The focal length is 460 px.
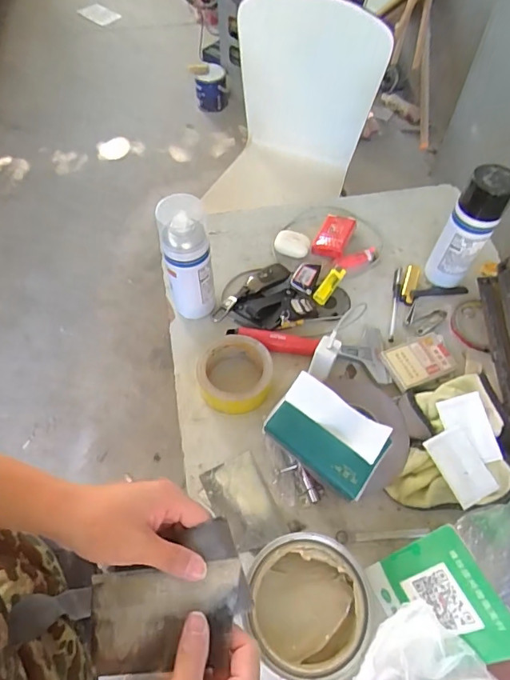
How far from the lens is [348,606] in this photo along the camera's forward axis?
0.484 metres

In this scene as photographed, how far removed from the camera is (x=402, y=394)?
642mm

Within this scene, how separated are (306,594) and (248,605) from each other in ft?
0.485

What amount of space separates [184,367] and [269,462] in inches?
7.42

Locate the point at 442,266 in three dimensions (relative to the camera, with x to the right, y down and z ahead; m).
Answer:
(0.296, -0.116, 0.729)

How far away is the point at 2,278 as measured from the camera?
163.3 cm

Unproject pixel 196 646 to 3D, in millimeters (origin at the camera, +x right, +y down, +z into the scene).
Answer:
(-44, 230, 348)

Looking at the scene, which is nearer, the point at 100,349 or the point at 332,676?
the point at 332,676

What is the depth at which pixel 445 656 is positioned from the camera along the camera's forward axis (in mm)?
439

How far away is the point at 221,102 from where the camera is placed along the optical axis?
2065 millimetres

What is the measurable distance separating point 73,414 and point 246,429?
936 millimetres

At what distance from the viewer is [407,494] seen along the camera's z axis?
581mm

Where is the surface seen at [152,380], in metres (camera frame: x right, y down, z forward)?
(-0.327, 0.129, 1.471)

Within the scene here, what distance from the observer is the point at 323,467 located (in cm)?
53.9

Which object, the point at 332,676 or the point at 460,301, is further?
the point at 460,301

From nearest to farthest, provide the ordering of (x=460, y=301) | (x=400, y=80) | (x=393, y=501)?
(x=393, y=501)
(x=460, y=301)
(x=400, y=80)

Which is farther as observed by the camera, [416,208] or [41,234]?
[41,234]

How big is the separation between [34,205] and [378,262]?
1.464 meters

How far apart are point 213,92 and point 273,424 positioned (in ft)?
6.239

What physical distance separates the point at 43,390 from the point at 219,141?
1264 mm

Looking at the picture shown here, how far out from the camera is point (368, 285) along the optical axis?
30.60 inches

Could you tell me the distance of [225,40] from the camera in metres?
2.306

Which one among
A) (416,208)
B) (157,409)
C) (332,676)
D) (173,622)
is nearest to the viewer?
(173,622)
